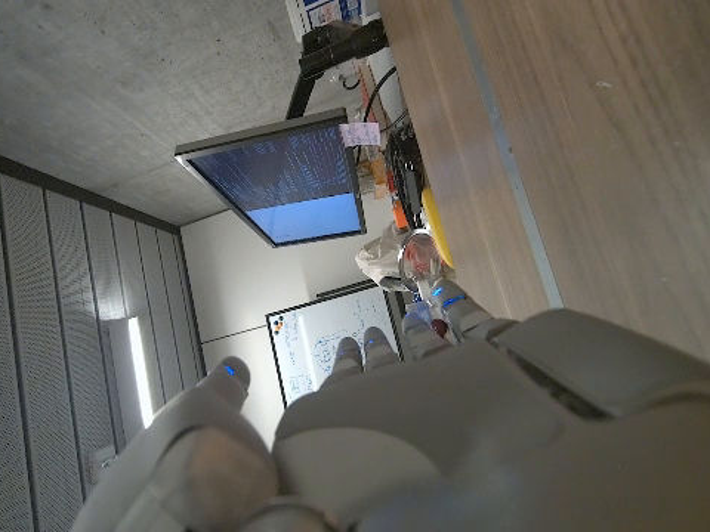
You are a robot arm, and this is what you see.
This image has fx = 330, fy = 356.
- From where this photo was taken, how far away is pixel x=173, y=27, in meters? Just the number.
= 1.03
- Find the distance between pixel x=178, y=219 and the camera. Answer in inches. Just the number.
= 89
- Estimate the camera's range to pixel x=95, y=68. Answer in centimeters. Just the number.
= 105
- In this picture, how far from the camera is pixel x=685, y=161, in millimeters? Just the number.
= 136
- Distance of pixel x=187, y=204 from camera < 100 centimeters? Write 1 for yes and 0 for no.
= 0
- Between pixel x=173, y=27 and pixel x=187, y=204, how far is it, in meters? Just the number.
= 1.26
